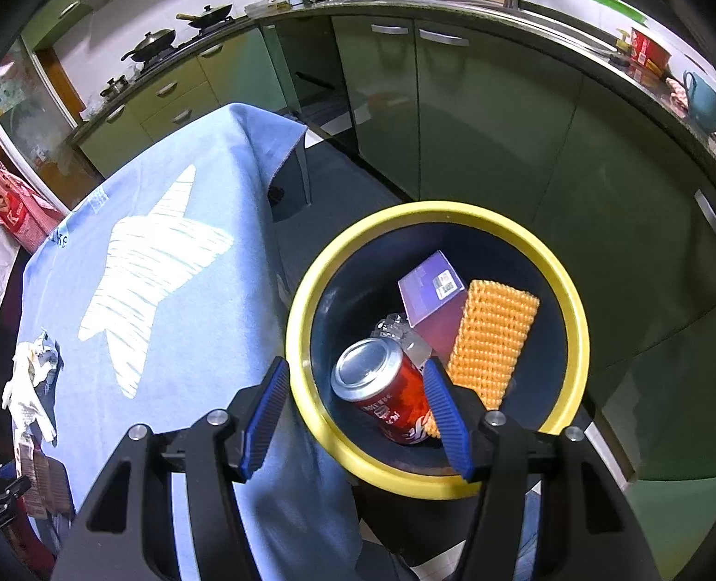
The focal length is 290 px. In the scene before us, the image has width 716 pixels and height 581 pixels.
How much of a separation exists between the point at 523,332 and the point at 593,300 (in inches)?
18.38

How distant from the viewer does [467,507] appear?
59.0 cm

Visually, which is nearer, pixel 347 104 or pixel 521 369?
pixel 521 369

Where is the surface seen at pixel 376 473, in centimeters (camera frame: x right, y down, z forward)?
(1.2, 11.3, 15.0)

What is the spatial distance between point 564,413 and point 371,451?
14.1 cm

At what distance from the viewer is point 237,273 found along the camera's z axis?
180 millimetres

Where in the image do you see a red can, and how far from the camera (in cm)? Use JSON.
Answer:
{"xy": [386, 387], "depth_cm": 19.5}

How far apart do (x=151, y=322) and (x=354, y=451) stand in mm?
174

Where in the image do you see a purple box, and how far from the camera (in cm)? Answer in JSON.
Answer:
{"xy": [433, 300], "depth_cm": 22.5}

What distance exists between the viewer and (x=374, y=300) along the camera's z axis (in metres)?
0.27

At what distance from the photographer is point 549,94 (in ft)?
1.00

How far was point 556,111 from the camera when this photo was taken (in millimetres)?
316

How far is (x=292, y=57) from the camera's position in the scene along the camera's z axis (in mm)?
1010

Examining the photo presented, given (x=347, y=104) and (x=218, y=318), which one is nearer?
(x=218, y=318)

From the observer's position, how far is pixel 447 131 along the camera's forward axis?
60.5cm

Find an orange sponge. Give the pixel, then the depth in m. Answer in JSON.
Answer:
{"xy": [493, 341], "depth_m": 0.203}

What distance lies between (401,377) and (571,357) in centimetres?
13.5

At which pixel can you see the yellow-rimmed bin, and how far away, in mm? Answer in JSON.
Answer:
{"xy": [576, 314], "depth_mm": 171}

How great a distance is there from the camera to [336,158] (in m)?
1.31

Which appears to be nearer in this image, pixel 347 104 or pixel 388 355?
pixel 388 355

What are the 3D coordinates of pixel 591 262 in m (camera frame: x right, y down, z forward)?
(0.476, -0.058, 0.430)
